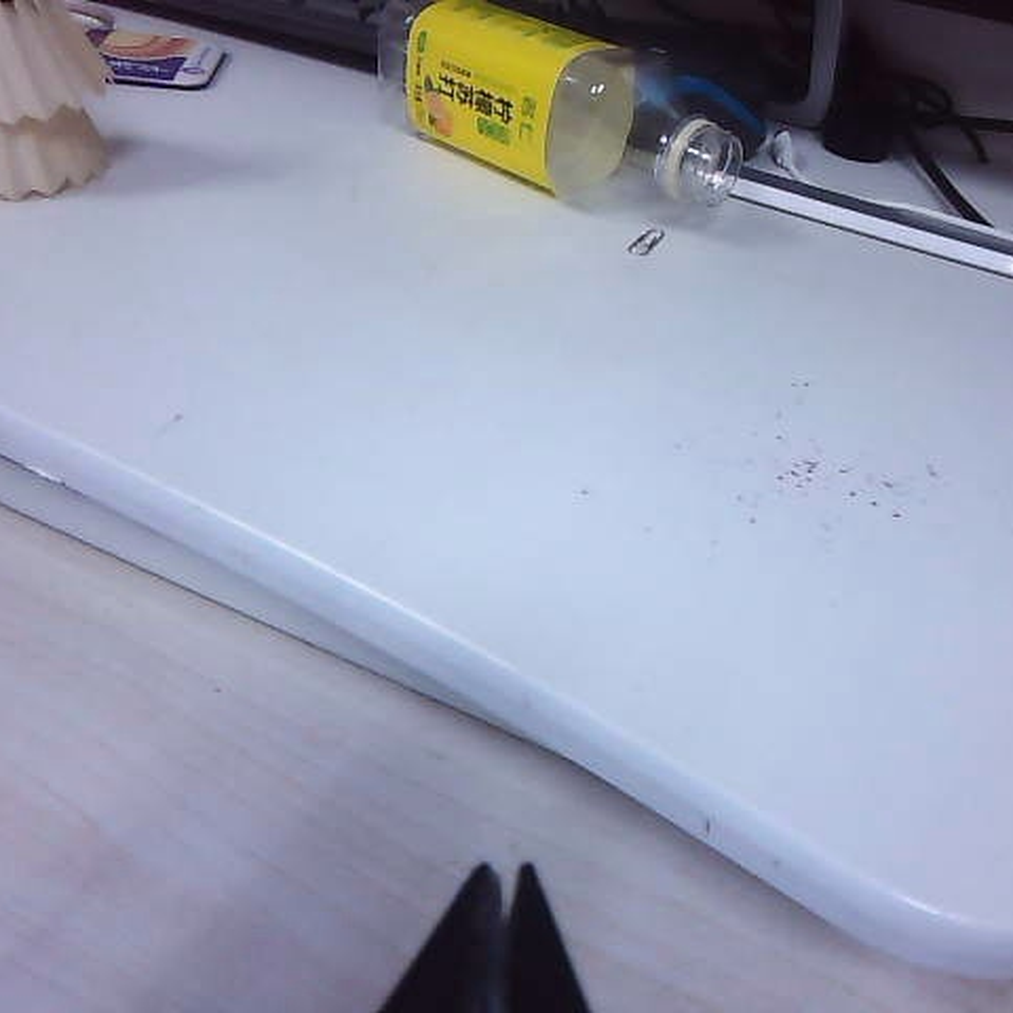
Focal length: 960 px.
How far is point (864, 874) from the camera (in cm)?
18.0
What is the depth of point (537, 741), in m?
0.212
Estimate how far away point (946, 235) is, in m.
0.421
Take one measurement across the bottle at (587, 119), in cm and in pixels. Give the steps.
Actual span ≈ 17.1 cm
Edges: (378, 51), (737, 169)
Span in the image = sqrt((737 - 378)^2 + (169 - 51)^2) = 378 px
